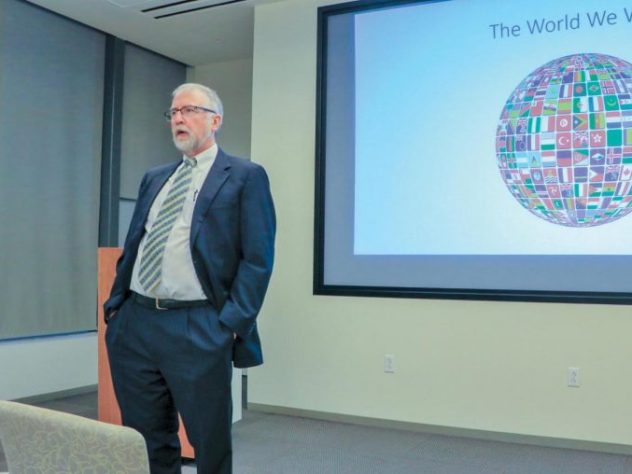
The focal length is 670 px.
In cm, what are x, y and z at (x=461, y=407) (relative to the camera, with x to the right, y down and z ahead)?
(87, 102, 402)

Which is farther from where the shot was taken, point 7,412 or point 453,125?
point 453,125

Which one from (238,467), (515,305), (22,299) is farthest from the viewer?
(22,299)

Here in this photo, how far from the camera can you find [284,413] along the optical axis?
4.52 m

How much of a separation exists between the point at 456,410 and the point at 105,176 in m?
3.23

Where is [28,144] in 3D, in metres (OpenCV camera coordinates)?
(-2.03, -0.66, 4.75)

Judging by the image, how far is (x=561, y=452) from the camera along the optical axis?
3.69m

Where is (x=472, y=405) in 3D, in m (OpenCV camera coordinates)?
(0.93, 1.00, 3.99)

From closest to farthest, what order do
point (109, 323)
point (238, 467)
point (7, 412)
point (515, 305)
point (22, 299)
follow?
point (7, 412)
point (109, 323)
point (238, 467)
point (515, 305)
point (22, 299)

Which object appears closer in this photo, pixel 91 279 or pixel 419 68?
pixel 419 68

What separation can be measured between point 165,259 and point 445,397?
8.41ft

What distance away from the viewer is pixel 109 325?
2.09 m

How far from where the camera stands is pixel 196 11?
4833 mm

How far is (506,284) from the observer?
3932 mm

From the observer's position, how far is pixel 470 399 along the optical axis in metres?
4.00

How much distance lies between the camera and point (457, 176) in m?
4.08

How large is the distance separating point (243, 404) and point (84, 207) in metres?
1.96

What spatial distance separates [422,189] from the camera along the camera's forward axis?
4166 millimetres

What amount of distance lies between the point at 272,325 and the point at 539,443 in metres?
1.83

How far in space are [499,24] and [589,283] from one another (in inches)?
63.4

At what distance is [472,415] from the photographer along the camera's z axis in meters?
3.99

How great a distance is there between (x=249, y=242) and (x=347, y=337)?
2.45 meters

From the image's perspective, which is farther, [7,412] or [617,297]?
[617,297]
